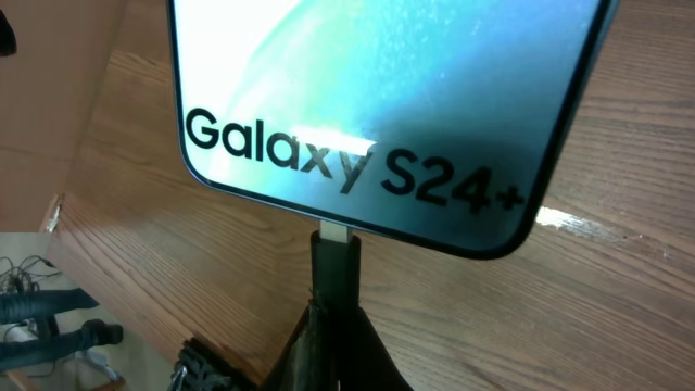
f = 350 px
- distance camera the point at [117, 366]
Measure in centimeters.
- ~178.6 cm
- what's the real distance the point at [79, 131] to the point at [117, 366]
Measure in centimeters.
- ~164.0 cm
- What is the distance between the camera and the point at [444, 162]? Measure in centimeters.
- ~6.2 cm
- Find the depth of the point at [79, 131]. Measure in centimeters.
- ~66.6 cm
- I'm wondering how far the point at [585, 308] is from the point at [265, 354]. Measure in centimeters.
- ~37.9 cm
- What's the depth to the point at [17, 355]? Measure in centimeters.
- ~178.3 cm
